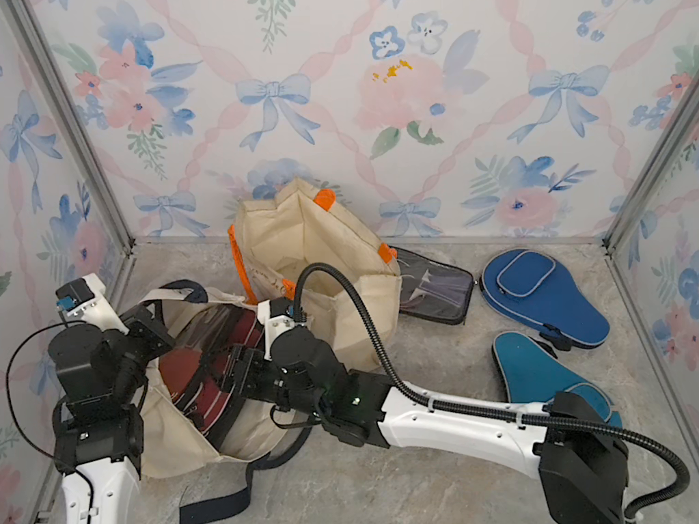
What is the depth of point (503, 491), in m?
0.868
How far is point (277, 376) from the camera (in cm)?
66.9
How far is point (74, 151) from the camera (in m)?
1.026
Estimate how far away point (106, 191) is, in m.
1.127
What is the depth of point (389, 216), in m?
1.216
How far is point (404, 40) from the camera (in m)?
0.911
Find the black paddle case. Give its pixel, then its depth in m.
(430, 290), 1.106 m
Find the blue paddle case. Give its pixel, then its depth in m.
(533, 287), 1.083 m
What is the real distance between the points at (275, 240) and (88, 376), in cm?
59.0
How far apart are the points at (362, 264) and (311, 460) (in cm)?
36.5
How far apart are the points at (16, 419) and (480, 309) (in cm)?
86.7
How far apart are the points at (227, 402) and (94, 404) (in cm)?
28.2
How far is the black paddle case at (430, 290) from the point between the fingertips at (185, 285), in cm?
55.1
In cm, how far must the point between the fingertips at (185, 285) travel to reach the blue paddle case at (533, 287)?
72.0
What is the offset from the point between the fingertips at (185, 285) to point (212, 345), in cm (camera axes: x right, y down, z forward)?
1.0, 10.1, 11.7
